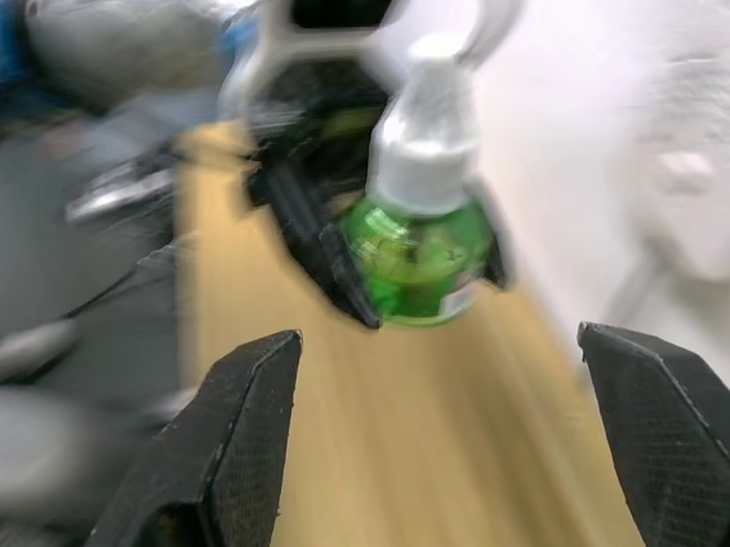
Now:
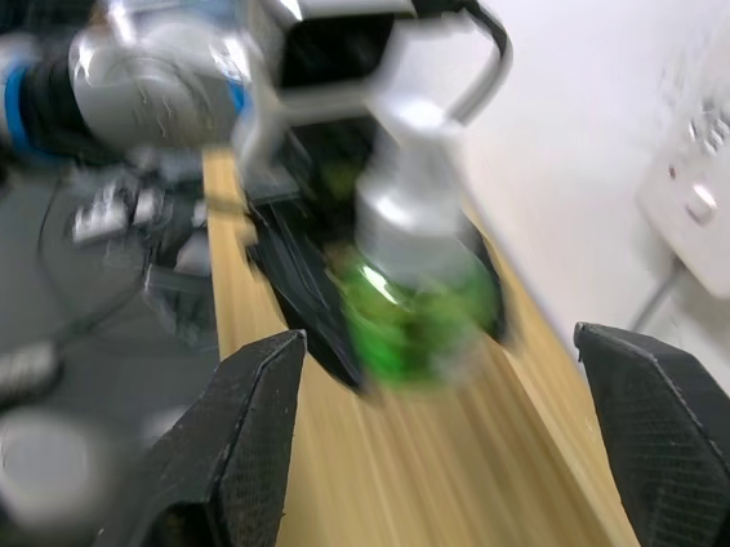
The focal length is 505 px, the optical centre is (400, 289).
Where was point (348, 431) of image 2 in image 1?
[328, 411]
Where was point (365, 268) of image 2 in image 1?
moved
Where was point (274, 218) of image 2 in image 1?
moved
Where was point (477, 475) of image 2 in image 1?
[458, 460]
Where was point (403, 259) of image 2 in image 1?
moved
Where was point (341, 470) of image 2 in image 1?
[318, 450]
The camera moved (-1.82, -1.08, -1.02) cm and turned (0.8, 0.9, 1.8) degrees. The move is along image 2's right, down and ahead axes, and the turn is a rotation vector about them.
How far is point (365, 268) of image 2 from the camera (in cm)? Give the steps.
Match in image 1: it moved, so can't triangulate
Depth ≈ 15.2 cm
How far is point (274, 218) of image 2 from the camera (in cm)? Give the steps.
Match in image 1: it moved, so can't triangulate
Depth ≈ 18.2 cm
